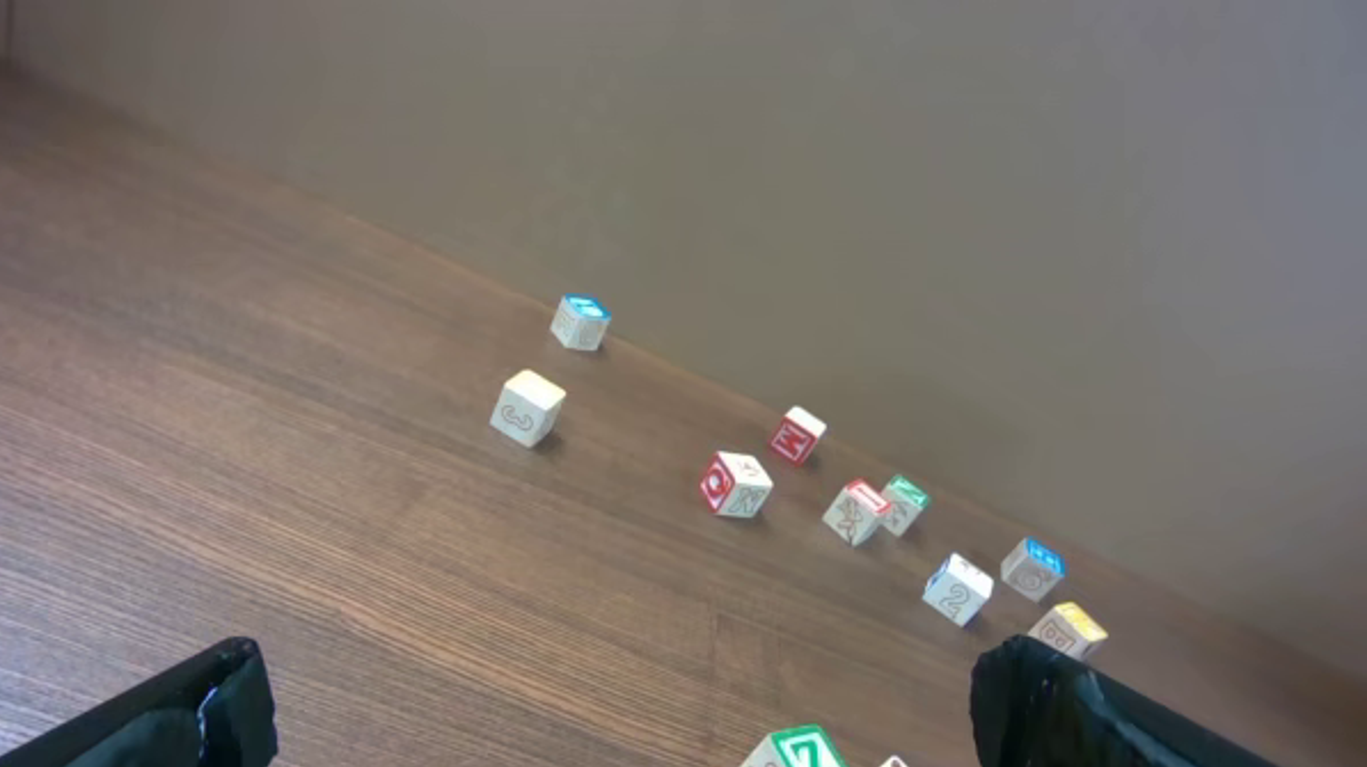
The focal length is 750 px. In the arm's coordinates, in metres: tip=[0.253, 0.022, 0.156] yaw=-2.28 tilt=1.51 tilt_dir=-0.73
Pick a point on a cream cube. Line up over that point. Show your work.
Cream cube: pixel (530, 401)
Spot straight below the gripper: below the picture
Error right in the picture: about -0.002 m
Error up in the picture: about 0.312 m
Picture right, in the arm's axes = (cos(yaw), sin(yaw)) = (cos(-2.28), sin(-2.28)) = (-0.651, -0.759)
Picture up, in the arm's axes = (-sin(yaw), cos(yaw)) = (0.759, -0.651)
Move = error right * picture right + error up * picture up = -0.002 * (-0.651, -0.759) + 0.312 * (0.759, -0.651) = (0.238, -0.202) m
Target = tip + move = (0.253, 0.022) + (0.238, -0.202) = (0.491, -0.180) m
Length of the move = sqrt(0.238^2 + (-0.202)^2) = 0.312 m
Lined up to begin with (within 0.02 m)? 0.312 >= 0.02, so no
